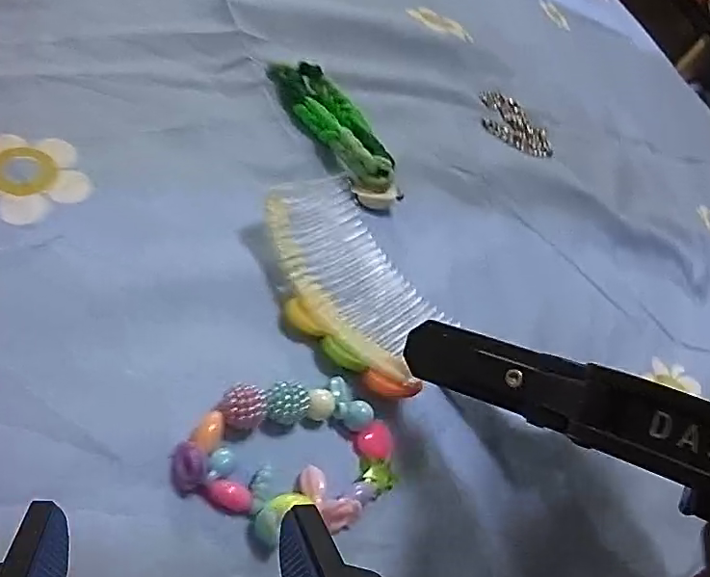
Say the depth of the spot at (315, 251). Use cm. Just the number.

21.4

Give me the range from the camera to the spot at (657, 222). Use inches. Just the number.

16.5

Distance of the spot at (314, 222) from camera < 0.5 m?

Yes

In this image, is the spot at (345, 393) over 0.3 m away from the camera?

No

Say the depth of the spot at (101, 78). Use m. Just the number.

0.223

